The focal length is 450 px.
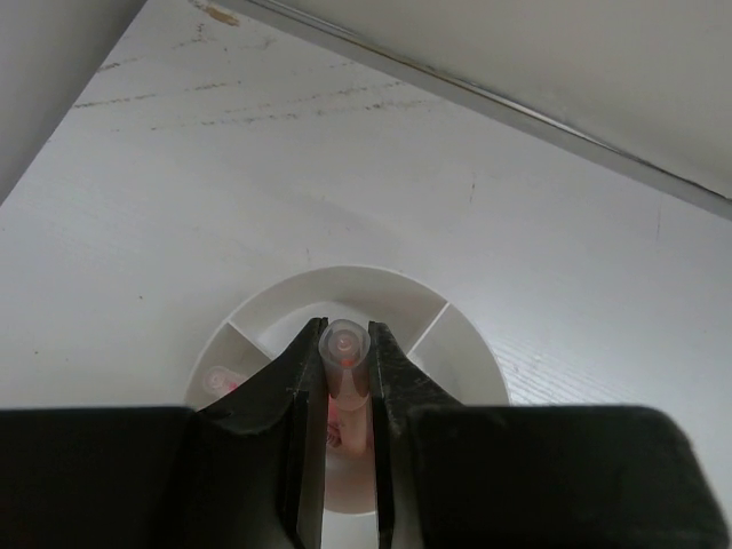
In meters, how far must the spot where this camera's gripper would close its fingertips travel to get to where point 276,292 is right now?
0.071

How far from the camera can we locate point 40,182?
0.306 metres

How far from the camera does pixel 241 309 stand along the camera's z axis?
0.666ft

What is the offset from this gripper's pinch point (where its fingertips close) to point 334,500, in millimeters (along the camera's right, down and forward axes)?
(-7, 67, 20)

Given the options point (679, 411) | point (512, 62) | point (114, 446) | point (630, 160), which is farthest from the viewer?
point (630, 160)

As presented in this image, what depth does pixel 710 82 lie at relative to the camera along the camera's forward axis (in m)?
0.288

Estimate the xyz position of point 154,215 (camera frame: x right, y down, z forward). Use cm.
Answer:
(-14.8, -4.5, 30.7)

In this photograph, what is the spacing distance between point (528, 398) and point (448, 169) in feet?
0.571

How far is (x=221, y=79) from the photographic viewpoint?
0.339m

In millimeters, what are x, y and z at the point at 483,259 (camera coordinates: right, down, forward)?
(82, -16, 322)

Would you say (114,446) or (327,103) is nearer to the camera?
(114,446)

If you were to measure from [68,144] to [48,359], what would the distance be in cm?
15.1

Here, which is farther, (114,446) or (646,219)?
(646,219)

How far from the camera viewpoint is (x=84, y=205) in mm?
304

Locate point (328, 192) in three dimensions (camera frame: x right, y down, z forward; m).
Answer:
(-0.029, -0.064, 0.324)

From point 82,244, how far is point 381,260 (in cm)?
20.2

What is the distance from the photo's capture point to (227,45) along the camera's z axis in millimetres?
348

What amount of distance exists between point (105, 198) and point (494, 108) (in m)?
0.302

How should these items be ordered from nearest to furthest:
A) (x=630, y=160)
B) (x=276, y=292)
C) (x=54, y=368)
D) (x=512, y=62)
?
1. (x=276, y=292)
2. (x=54, y=368)
3. (x=512, y=62)
4. (x=630, y=160)

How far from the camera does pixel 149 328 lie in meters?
0.288

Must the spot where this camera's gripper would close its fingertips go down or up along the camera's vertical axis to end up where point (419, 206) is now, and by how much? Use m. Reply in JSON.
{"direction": "up", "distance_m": 0.071}

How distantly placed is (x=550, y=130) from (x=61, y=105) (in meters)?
0.379

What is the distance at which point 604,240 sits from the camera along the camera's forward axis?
0.335 m

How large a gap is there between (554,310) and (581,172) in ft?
0.382

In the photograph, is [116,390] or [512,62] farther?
[512,62]

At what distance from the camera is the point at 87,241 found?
0.979 feet

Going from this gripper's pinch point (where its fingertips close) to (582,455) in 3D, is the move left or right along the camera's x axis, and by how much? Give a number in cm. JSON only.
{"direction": "right", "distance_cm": 2.1}
